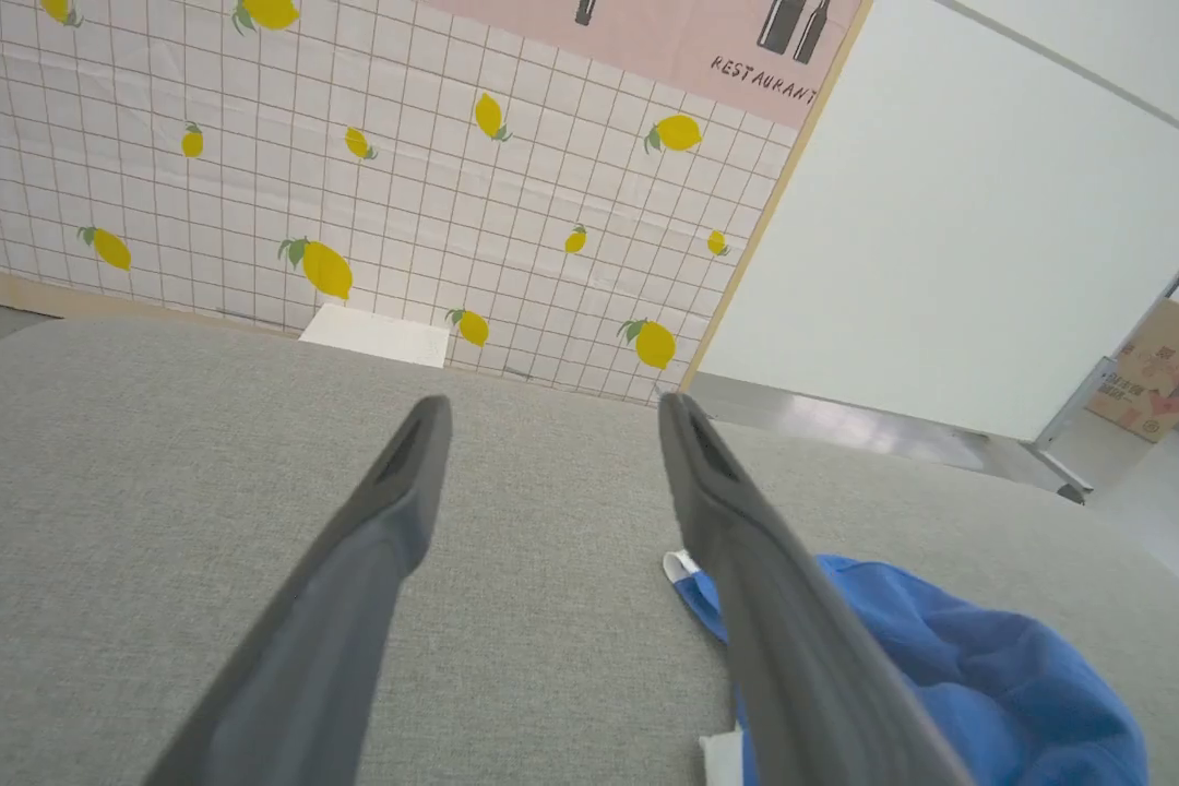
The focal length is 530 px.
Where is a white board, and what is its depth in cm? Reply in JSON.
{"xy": [998, 211], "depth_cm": 107.2}
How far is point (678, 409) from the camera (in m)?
0.10
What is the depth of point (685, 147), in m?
0.80
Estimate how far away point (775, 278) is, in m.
1.12
